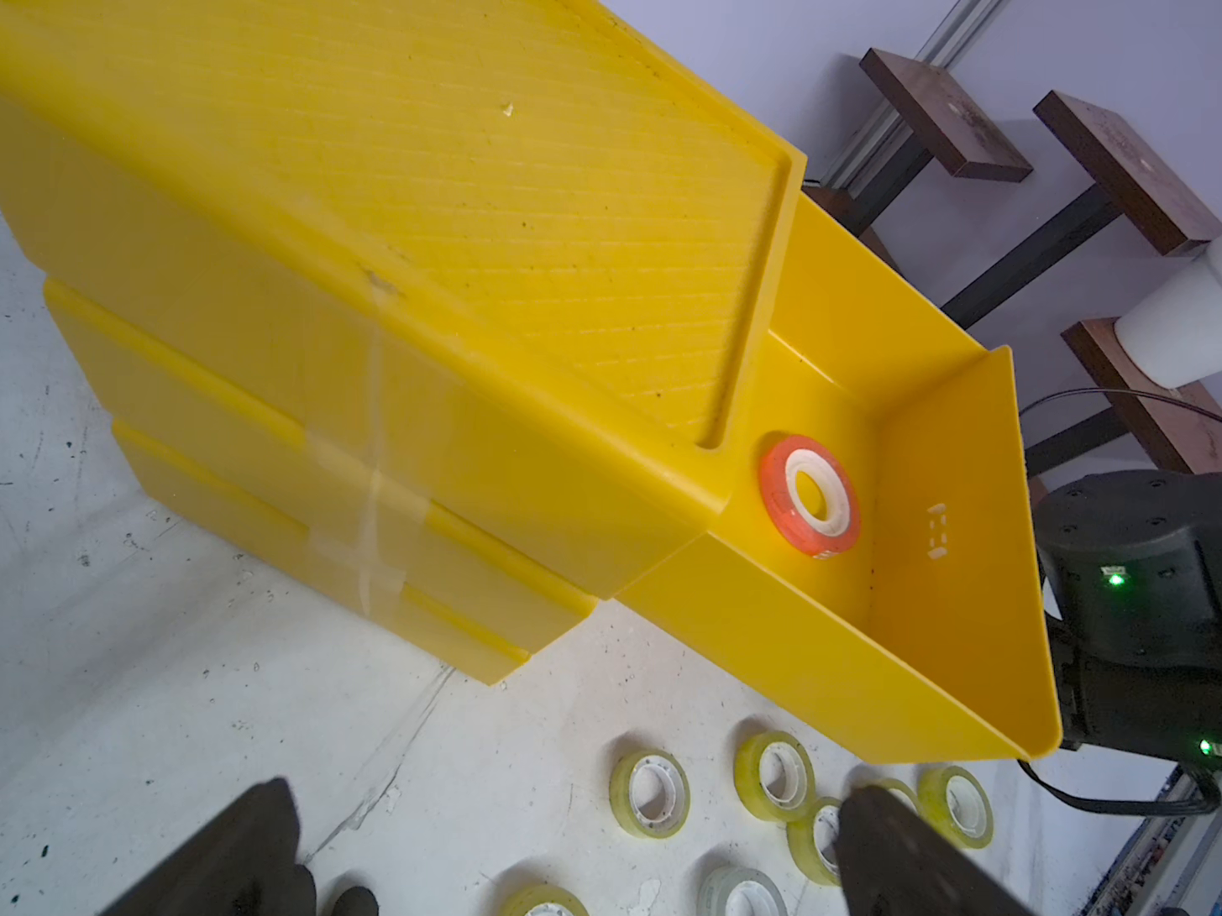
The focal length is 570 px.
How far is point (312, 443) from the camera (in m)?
0.180
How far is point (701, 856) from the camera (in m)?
0.326
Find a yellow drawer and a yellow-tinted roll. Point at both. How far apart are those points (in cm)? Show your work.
Yellow drawer: pixel (371, 522), depth ≈ 20.7 cm
Yellow-tinted roll: pixel (953, 803), depth ≈ 39.3 cm
Difference across the image ≈ 38.8 cm
Depth difference = 39.3 - 20.7 = 18.6 cm
Distance = √(difference across the image² + depth difference²) = √(38.8² + 18.6²) = 43.0 cm
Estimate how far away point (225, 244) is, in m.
0.128
